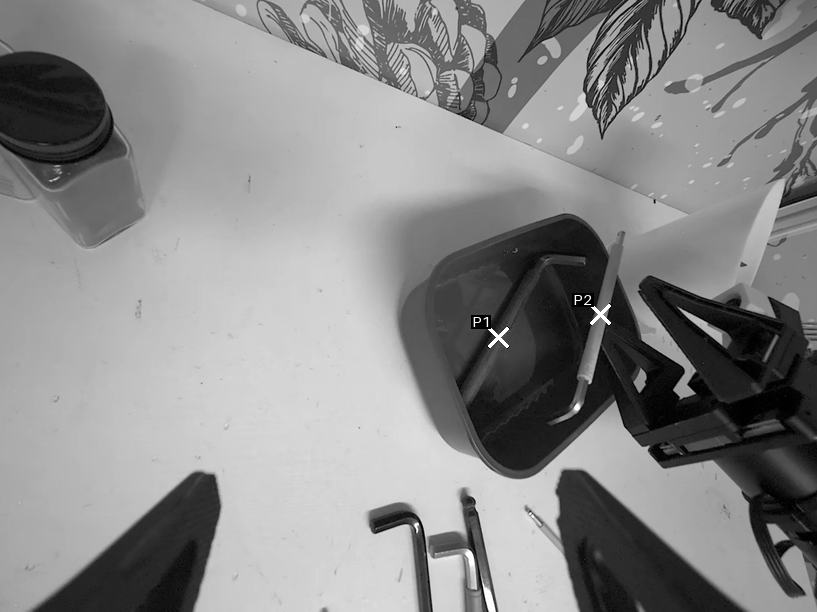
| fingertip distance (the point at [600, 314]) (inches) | 10.1 |
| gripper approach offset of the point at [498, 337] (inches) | 9.0 |
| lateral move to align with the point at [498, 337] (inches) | 4.1 to the right |
